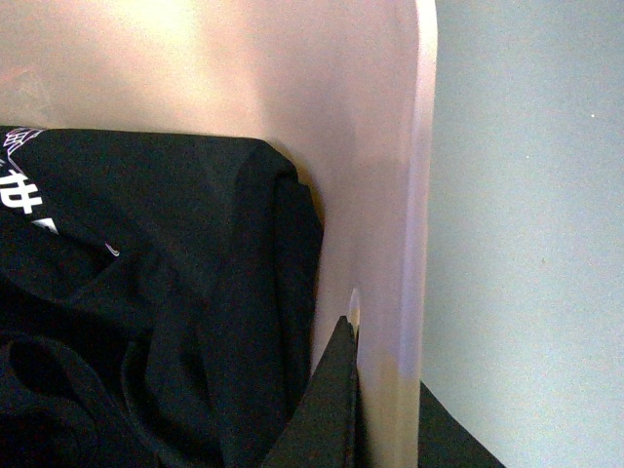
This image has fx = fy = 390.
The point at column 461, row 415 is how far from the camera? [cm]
31.9 centimetres.

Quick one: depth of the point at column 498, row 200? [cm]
34.8 centimetres.

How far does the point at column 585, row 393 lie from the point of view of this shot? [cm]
32.8 centimetres.

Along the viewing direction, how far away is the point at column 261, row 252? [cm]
18.1 centimetres.

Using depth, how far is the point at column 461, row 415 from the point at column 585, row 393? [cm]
11.0 centimetres.

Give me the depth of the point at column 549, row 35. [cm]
37.3 centimetres.

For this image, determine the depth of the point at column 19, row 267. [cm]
21.6 centimetres.

